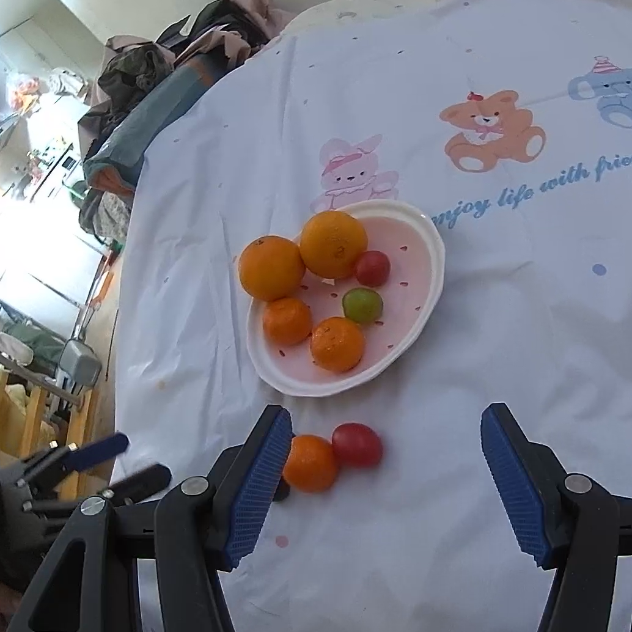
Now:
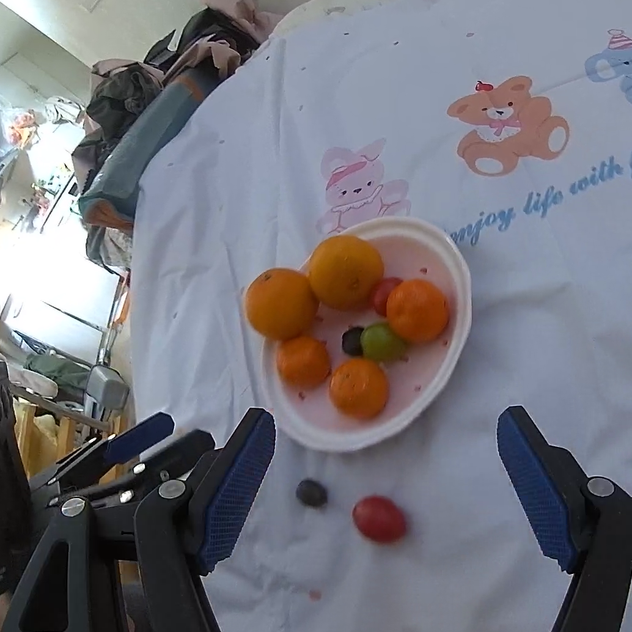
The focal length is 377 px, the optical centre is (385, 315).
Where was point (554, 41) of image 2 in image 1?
[544, 62]
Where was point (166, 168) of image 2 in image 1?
[172, 143]
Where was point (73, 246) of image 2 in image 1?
[60, 218]
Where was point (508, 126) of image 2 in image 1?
[492, 132]
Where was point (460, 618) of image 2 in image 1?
[419, 562]
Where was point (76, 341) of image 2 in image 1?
[54, 315]
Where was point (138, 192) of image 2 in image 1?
[142, 163]
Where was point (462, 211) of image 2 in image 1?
[443, 200]
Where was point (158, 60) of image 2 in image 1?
[170, 43]
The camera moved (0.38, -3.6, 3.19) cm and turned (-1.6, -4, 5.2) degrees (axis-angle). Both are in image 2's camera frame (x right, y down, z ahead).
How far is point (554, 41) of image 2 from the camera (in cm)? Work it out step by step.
In image 1: (544, 62)
Lens distortion: too large to triangulate
Estimated depth ~ 30.8 cm
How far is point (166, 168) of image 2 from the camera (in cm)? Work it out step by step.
In image 1: (172, 143)
Lens distortion: too large to triangulate
Estimated depth ~ 51.4 cm
